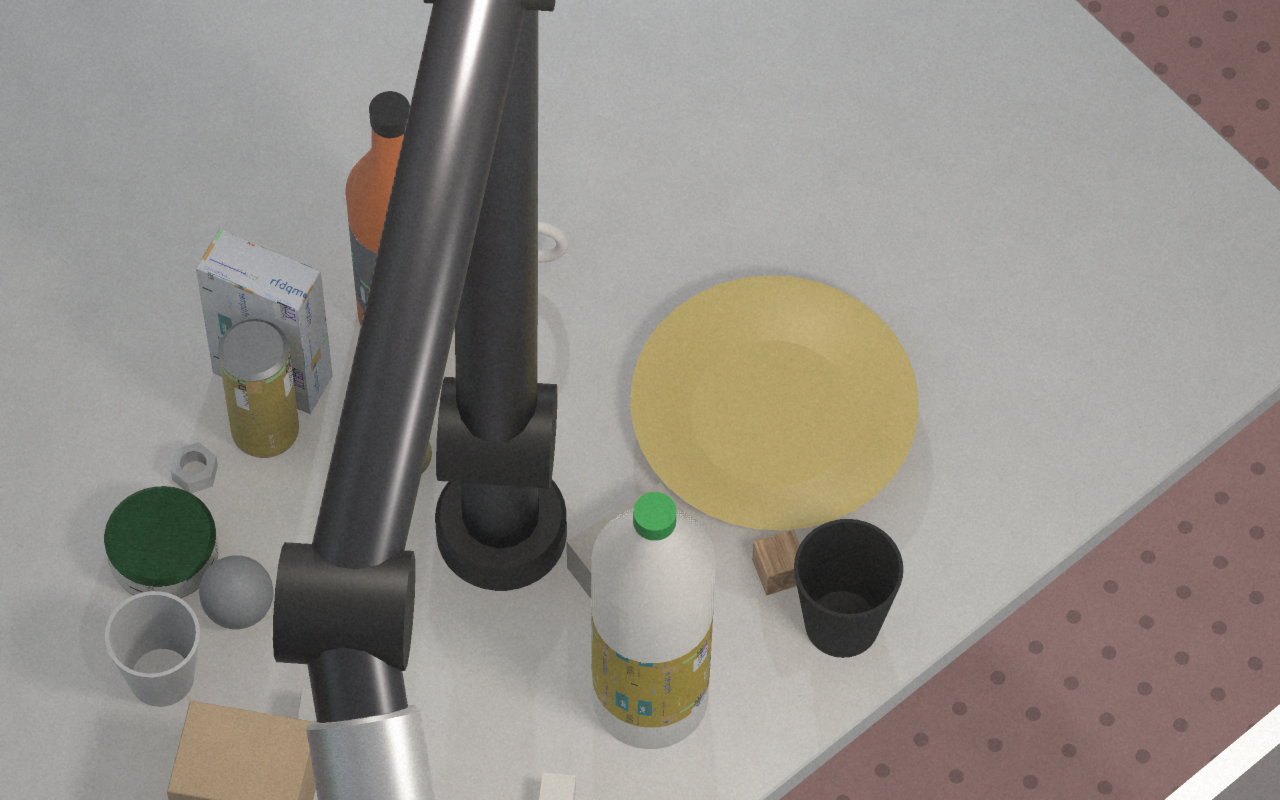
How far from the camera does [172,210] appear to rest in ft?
11.40

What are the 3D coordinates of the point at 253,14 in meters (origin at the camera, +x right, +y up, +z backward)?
(-0.316, 0.316, -3.564)

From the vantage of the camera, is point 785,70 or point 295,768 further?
point 785,70

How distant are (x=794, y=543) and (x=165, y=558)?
477 millimetres

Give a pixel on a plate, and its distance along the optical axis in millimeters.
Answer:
[774, 402], 3395 millimeters

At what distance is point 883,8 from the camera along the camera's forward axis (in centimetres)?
357.2

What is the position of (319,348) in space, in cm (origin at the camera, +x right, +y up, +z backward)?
(-24.6, 4.0, -334.0)

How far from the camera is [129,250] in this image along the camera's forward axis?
3459 mm

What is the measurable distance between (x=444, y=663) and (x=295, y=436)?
22.3 centimetres

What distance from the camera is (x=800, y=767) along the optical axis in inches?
128.16

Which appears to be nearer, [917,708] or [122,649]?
[122,649]

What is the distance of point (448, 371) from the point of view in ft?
11.19

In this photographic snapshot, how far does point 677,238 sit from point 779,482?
0.765 ft

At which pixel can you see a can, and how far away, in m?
[161,541], 3.299 m

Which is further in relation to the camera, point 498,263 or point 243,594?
point 243,594

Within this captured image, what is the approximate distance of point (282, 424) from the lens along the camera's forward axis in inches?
131.19

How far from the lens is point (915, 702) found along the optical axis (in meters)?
4.09

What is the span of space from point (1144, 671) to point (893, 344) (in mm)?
823

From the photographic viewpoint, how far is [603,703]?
3.23 metres
